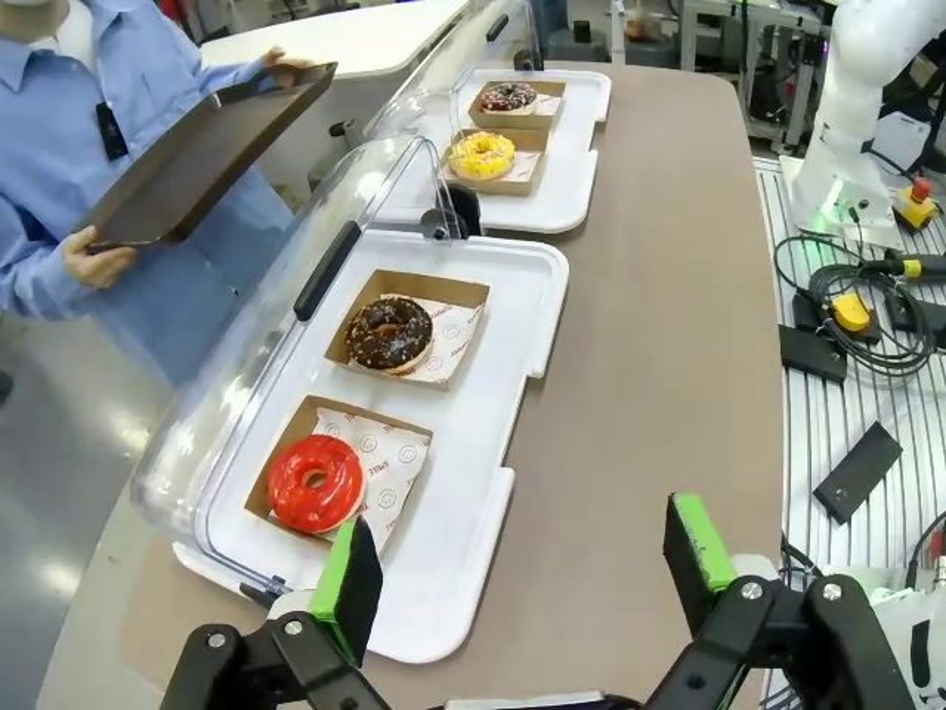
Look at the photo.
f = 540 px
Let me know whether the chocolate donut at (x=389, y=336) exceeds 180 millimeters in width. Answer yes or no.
no
